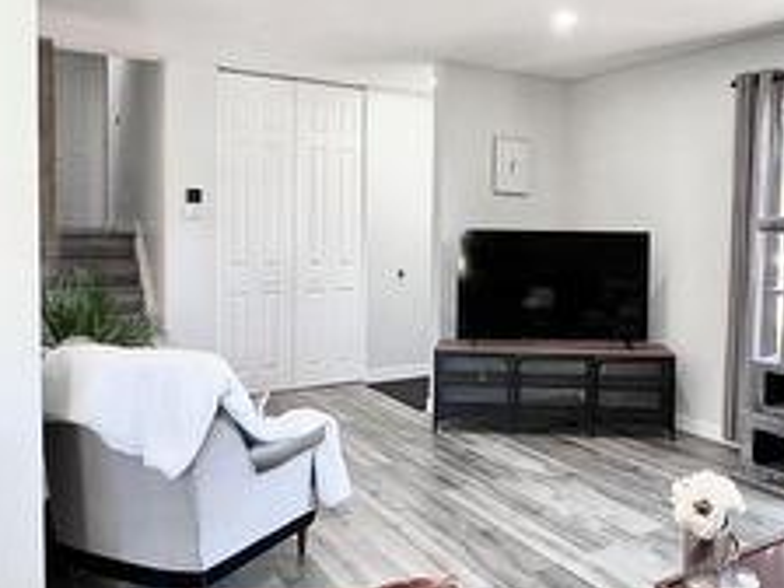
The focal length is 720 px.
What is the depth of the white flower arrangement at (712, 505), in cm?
186.6
